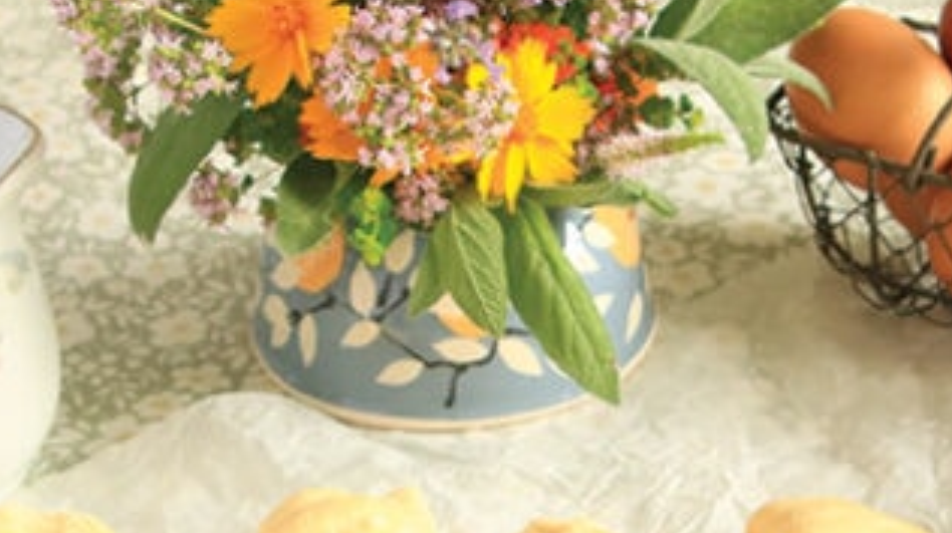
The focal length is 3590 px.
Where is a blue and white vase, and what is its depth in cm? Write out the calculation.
Location: (435, 347)
Edges: (260, 347), (655, 314)
Size in pixels = √((655 − 260)² + (347 − 314)²) = 396 px
Real size ≈ 10.0 cm
Depth = focal length × real size ÷ size in pixels = 3590 × 10.0 ÷ 396 = 90.7 cm
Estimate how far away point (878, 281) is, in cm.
94.6
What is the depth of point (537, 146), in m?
0.84
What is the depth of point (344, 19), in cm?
82.2
